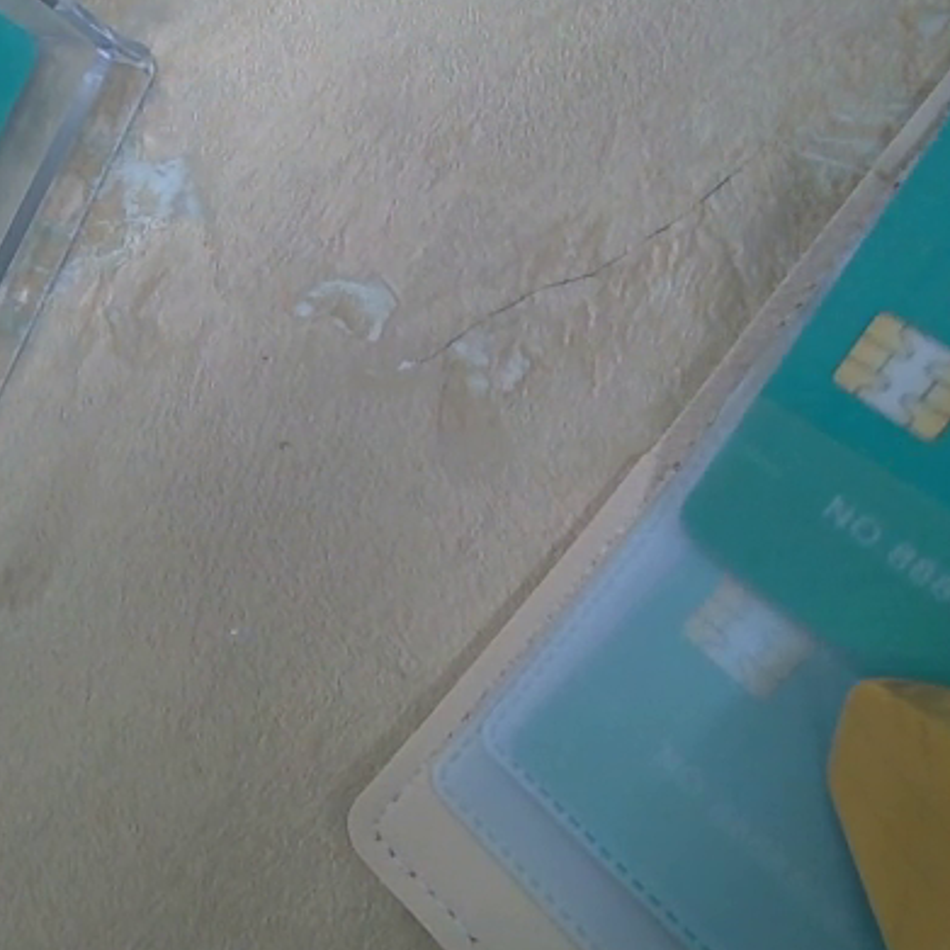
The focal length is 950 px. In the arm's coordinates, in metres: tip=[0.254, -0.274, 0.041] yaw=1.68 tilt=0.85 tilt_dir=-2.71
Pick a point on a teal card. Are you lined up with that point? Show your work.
Teal card: at (919, 489)
Spot straight below the gripper: (425, 731)
Gap right in the image ≈ 0.055 m
Gap up in the image ≈ 0.023 m
Image right, in the arm's axes = (cos(yaw), sin(yaw)) = (cos(1.68), sin(1.68)) = (-0.109, 0.994)
Image up, in the arm's axes = (-sin(yaw), cos(yaw)) = (-0.994, -0.109)
Move = gap right * image right + gap up * image up = 0.055 * (-0.109, 0.994) + 0.023 * (-0.994, -0.109) = (-0.029, 0.052) m
Goal = tip + move = (0.254, -0.274) + (-0.029, 0.052) = (0.225, -0.222) m
Length of the move = sqrt((-0.029)^2 + 0.052^2) = 0.060 m
Lined up (within 0.02 m)? 0.060 >= 0.02, so no
